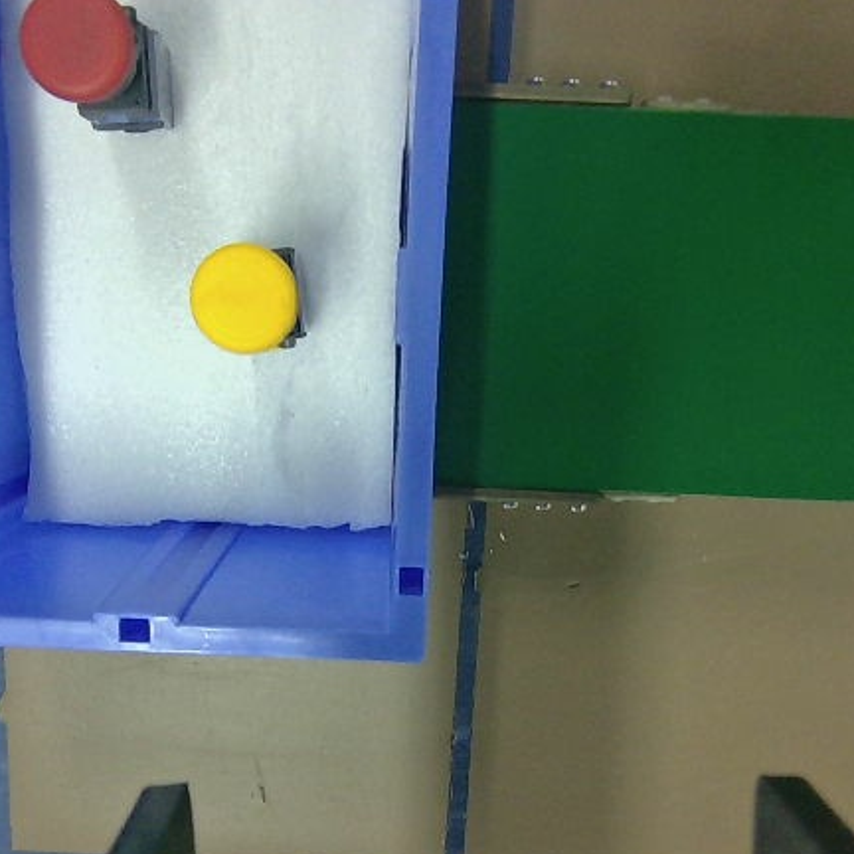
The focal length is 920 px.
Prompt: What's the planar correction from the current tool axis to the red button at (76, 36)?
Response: 0.121m left, 0.186m up.

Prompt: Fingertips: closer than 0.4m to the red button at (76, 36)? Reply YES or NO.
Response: YES.

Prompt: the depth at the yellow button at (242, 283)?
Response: 0.322m.

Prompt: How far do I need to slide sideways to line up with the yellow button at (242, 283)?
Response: 0.067m left.

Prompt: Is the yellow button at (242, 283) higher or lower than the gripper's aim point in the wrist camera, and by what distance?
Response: 0.105m up.

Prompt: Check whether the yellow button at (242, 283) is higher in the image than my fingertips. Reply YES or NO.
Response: YES.

